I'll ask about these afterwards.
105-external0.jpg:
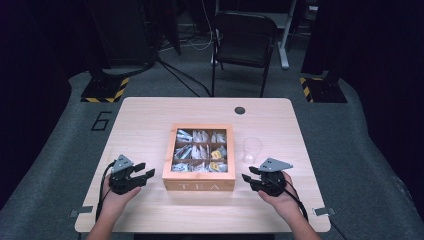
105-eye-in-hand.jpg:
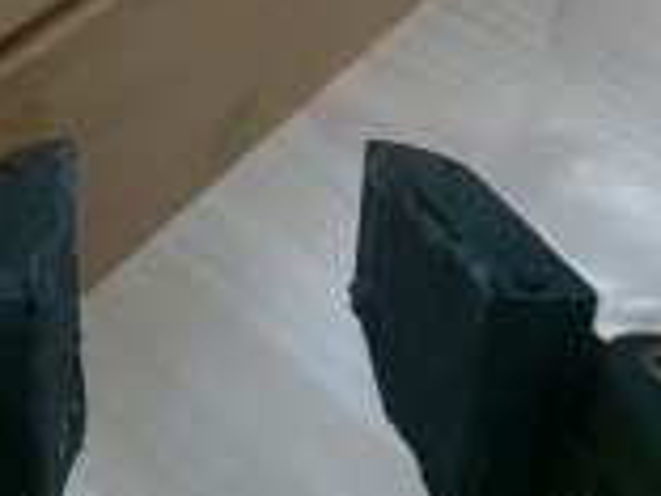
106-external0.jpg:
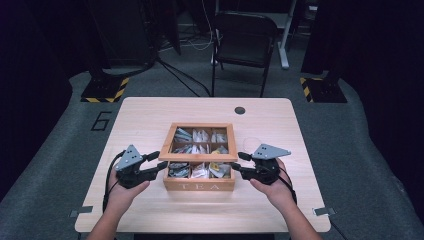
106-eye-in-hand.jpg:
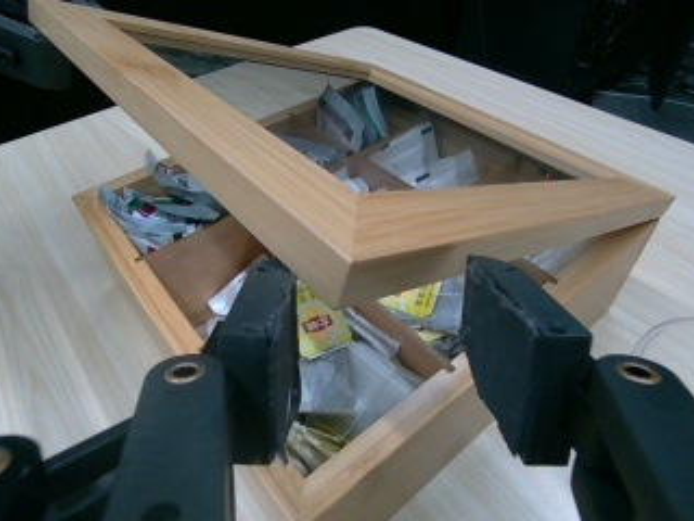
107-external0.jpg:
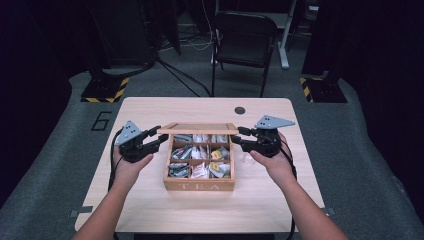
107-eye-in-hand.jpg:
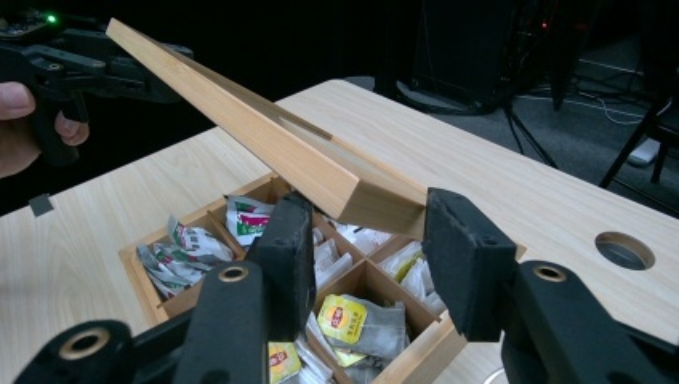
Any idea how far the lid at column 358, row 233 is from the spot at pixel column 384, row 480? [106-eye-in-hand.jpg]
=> 12 centimetres
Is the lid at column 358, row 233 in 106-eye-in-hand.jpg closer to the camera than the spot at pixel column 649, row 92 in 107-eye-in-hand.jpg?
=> yes
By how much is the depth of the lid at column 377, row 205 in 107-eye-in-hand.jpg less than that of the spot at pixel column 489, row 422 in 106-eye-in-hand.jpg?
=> 15 centimetres
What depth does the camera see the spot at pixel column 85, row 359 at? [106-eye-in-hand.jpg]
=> 28 centimetres
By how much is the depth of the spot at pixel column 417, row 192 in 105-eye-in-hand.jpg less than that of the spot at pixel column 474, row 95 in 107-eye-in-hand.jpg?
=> 162 centimetres
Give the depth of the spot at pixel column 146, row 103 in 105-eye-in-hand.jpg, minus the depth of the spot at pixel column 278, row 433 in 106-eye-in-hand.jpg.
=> 8 centimetres
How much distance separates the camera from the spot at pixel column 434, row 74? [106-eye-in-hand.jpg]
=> 55 centimetres
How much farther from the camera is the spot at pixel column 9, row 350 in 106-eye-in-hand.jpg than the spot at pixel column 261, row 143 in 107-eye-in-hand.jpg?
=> 17 centimetres
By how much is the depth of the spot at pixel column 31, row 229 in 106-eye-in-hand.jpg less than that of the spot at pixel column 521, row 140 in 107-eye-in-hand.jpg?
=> 122 centimetres
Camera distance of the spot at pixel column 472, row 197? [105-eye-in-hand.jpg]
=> 9 centimetres
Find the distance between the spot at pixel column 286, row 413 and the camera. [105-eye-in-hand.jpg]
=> 18 centimetres
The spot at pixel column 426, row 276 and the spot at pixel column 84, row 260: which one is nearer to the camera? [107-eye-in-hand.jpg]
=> the spot at pixel column 426, row 276
